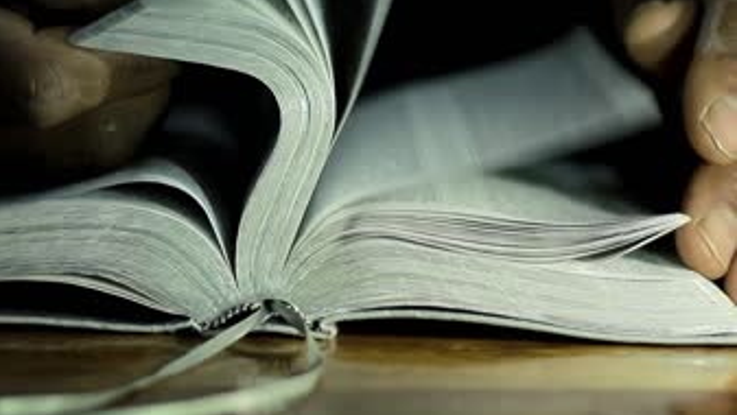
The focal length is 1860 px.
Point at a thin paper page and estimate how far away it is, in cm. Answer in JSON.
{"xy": [484, 121], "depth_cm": 61.0}
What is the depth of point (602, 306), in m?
0.53
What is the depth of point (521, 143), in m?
0.57
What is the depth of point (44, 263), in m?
0.53
